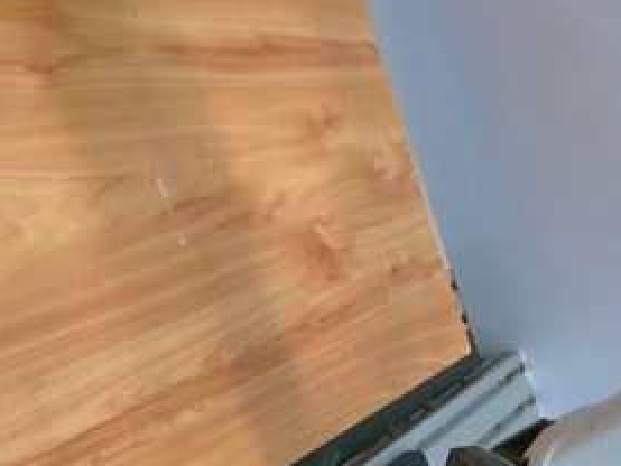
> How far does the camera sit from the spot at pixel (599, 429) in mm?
about 434 mm
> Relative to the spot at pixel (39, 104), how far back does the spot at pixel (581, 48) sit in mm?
about 293 mm
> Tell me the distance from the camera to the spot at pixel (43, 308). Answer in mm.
about 404 mm
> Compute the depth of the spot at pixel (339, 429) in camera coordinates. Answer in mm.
about 565 mm
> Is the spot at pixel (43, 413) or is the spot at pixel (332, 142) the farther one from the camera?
the spot at pixel (332, 142)
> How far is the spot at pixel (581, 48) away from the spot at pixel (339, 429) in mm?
about 365 mm
